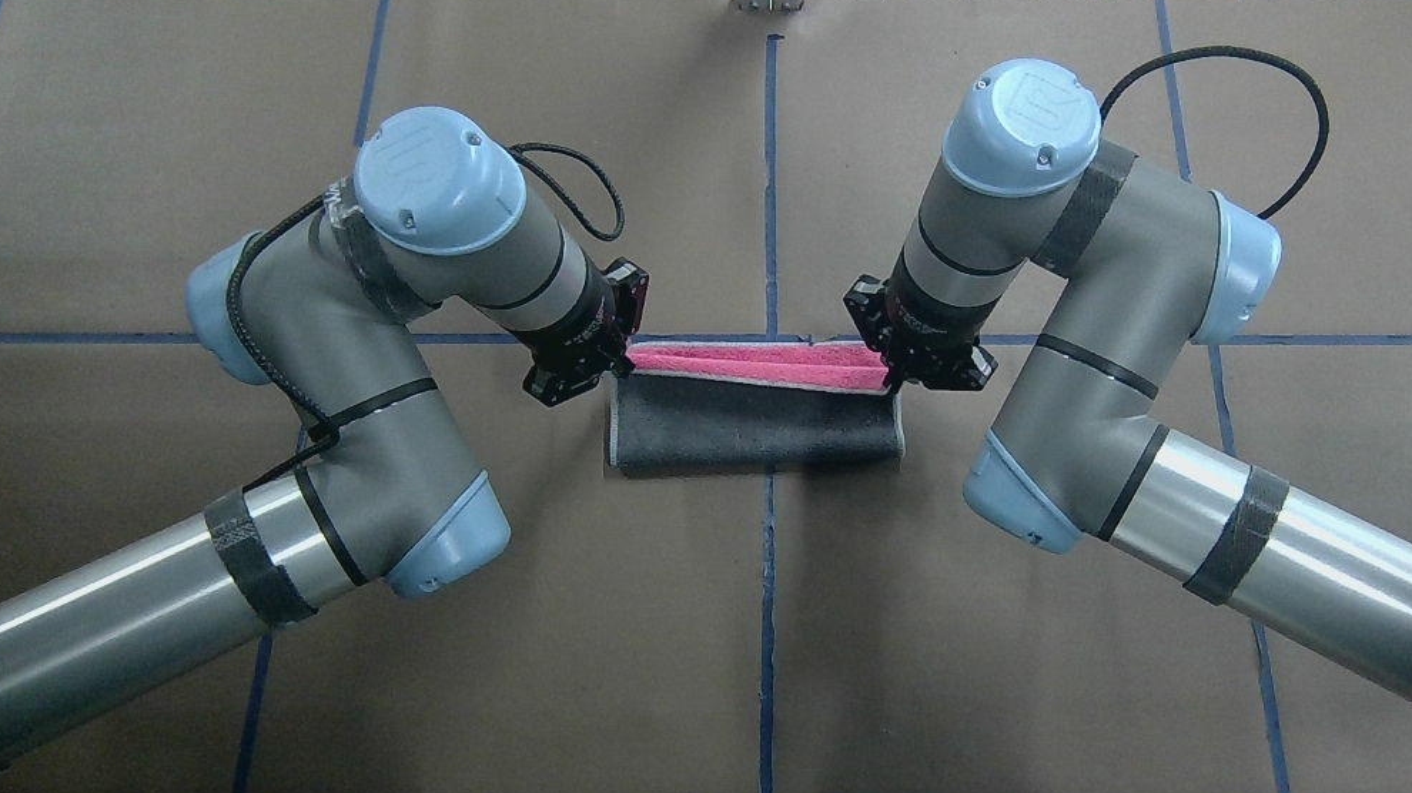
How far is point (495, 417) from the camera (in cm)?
86.6
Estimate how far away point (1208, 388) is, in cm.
88.8
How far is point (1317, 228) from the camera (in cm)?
94.0
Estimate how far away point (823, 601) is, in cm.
81.7
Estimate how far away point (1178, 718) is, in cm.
78.6
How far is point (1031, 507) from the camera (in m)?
0.562
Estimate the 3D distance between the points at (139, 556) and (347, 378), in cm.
13.6
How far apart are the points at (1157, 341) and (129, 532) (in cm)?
81.1
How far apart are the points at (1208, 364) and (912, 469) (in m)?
0.289
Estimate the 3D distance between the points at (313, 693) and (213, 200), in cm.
48.7
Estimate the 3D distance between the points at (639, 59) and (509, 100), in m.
0.137
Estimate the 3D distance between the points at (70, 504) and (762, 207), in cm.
64.6
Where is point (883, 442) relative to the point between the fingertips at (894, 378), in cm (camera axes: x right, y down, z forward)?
-0.9, 5.4, 0.6
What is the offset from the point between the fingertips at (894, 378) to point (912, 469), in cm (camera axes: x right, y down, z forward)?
1.6, 7.7, 1.5
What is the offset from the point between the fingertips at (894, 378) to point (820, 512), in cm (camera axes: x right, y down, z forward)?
-6.2, 11.3, 0.1
